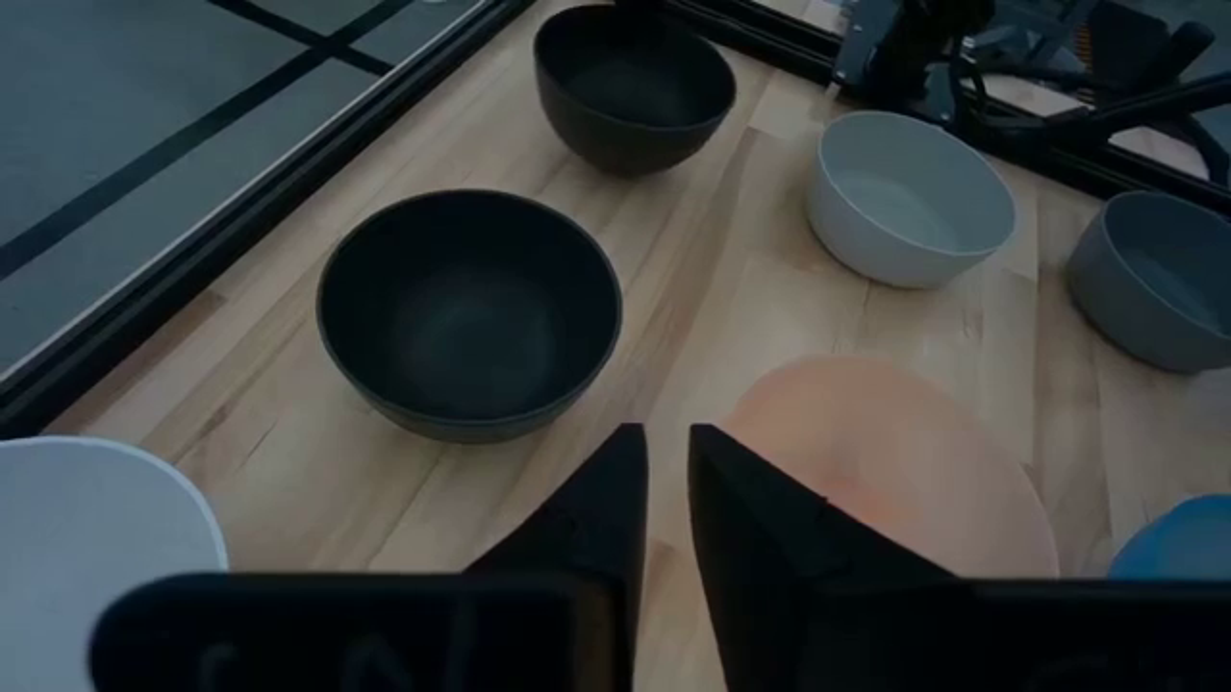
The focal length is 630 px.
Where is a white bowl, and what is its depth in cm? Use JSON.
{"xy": [912, 214], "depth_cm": 54.6}
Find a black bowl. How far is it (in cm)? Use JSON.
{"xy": [635, 79], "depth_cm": 52.7}
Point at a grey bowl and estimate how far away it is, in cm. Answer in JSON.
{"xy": [1151, 256], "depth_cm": 54.8}
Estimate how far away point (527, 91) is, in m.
0.541
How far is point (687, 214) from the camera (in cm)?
48.8
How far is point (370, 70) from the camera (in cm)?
203.9
